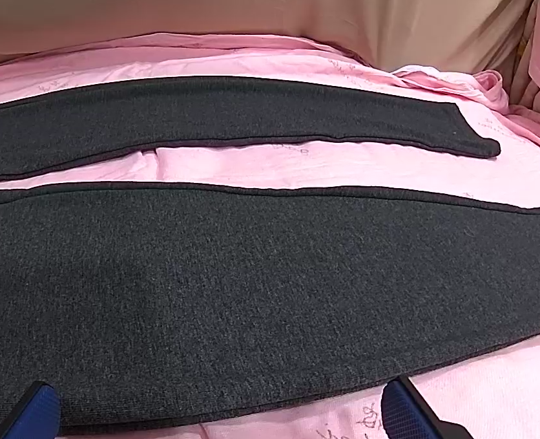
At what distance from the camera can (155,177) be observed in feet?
0.91

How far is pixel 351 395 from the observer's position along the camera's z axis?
0.17 metres

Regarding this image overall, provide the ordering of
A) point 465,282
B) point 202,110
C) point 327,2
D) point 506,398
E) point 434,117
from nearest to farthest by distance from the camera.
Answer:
point 506,398 < point 465,282 < point 202,110 < point 434,117 < point 327,2

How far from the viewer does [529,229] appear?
0.28 metres

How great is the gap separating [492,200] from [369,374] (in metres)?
0.22

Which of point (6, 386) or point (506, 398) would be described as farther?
point (506, 398)

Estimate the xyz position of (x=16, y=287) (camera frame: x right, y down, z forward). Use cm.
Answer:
(-13.2, 3.2, 17.7)

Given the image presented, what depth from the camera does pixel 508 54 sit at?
0.52 m

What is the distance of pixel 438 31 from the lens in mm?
492

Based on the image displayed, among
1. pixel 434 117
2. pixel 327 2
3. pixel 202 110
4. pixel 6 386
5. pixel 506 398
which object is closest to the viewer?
pixel 6 386

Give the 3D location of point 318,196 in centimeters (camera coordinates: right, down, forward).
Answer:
(3.3, -1.5, 26.8)

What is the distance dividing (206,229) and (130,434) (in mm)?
123

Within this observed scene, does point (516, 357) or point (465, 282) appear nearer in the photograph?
point (516, 357)

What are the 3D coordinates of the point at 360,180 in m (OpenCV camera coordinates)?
(0.071, -0.031, 0.309)

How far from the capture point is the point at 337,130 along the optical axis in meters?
0.34

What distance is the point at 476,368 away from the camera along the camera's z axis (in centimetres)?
19.0

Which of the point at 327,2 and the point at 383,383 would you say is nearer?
the point at 383,383

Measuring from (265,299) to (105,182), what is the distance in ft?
0.44

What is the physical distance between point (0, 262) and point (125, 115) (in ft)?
0.56

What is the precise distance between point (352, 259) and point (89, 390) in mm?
156

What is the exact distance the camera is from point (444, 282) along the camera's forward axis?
22.5 cm

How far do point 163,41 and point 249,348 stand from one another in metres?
0.45

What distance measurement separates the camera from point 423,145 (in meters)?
0.36
